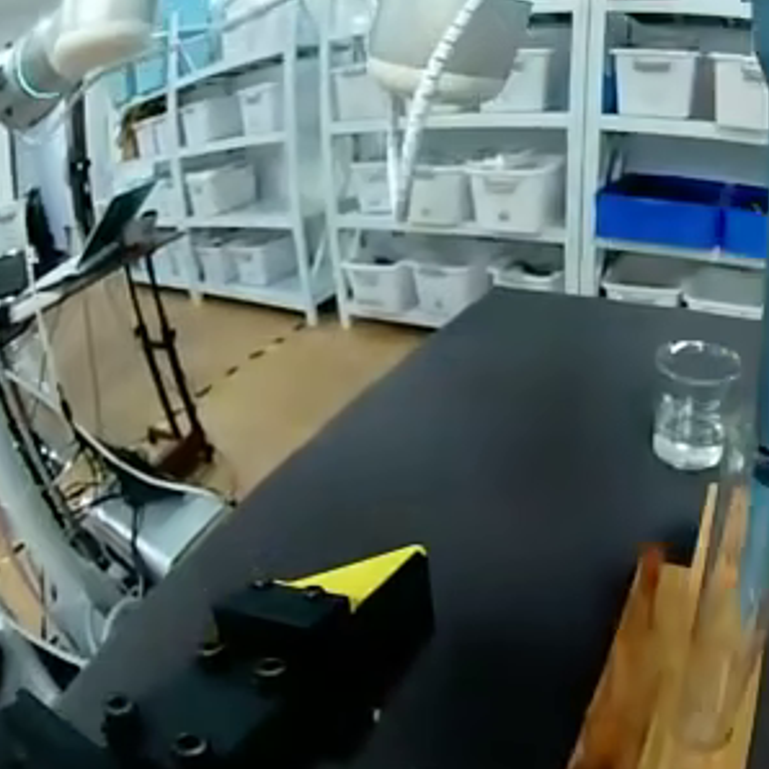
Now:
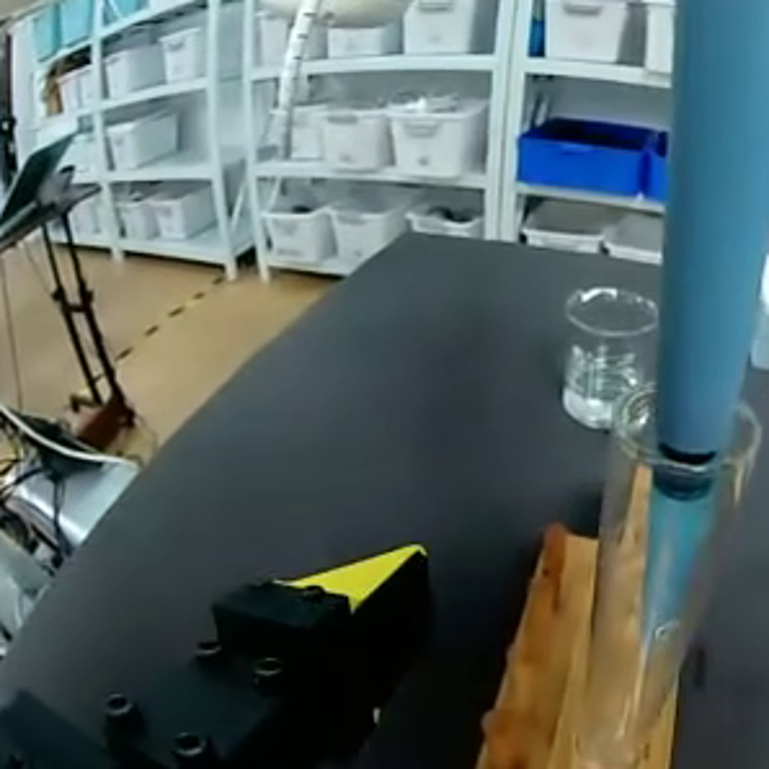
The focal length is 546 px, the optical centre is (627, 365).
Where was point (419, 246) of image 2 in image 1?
[508, 300]
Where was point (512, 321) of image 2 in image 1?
[602, 372]
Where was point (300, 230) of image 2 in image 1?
[382, 281]
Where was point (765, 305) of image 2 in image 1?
out of view
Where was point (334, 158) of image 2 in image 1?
[414, 212]
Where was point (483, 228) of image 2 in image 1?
[564, 282]
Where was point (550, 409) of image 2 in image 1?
[641, 452]
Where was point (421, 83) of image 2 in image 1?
[498, 140]
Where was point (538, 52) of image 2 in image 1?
[611, 109]
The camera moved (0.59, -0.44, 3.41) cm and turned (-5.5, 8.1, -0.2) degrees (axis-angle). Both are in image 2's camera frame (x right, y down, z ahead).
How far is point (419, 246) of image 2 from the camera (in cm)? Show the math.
Match in image 1: (508, 300)
Lens distortion: too large to triangulate
Depth ≈ 63.5 cm
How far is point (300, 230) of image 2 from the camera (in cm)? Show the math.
Match in image 1: (382, 281)
Lens distortion: too large to triangulate
Depth ≈ 187.8 cm
